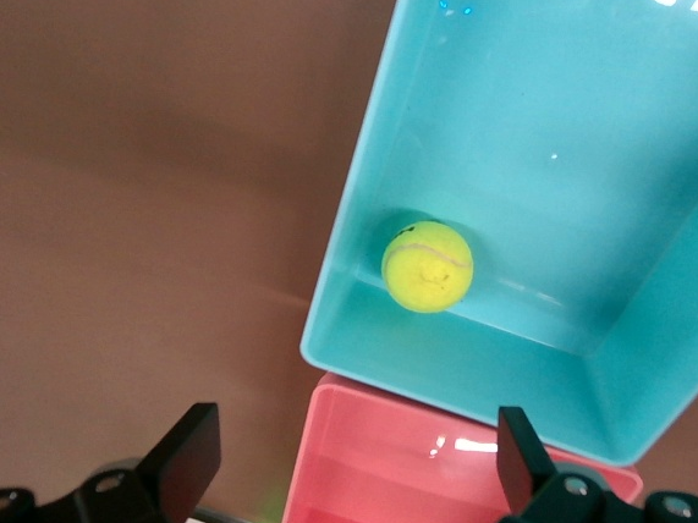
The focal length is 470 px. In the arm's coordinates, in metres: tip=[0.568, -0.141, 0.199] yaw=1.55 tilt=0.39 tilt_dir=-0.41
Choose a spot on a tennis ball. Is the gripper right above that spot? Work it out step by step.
Tennis ball: at (428, 260)
Spot straight below the gripper: (419, 199)
Offset right in the image ≈ 0.010 m
Offset up in the image ≈ -0.023 m
Image right, in the arm's axes = (cos(yaw), sin(yaw)) = (cos(1.55), sin(1.55)) = (0.021, 1.000)
Image up, in the arm's axes = (-sin(yaw), cos(yaw)) = (-1.000, 0.021)
Move = offset right × image right + offset up × image up = 0.010 × (0.021, 1.000) + (-0.023) × (-1.000, 0.021) = (0.023, 0.010) m
Goal = tip + move = (0.568, -0.141) + (0.023, 0.010) = (0.591, -0.131) m
Length of the move = √(0.023² + 0.010²) = 0.025 m
Lined up (within 0.02 m)? 0.025 ≥ 0.02, so no
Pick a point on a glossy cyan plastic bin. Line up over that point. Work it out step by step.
Glossy cyan plastic bin: at (575, 109)
Spot straight below the gripper: (419, 199)
Offset right in the image ≈ 0.099 m
Offset up in the image ≈ 0.066 m
Image right, in the arm's axes = (cos(yaw), sin(yaw)) = (cos(1.55), sin(1.55)) = (0.021, 1.000)
Image up, in the arm's axes = (-sin(yaw), cos(yaw)) = (-1.000, 0.021)
Move = offset right × image right + offset up × image up = 0.099 × (0.021, 1.000) + 0.066 × (-1.000, 0.021) = (-0.064, 0.100) m
Goal = tip + move = (0.568, -0.141) + (-0.064, 0.100) = (0.504, -0.041) m
Length of the move = √((-0.064)² + 0.100²) = 0.119 m
Already lined up (within 0.02 m)? 0.119 ≥ 0.02, so no
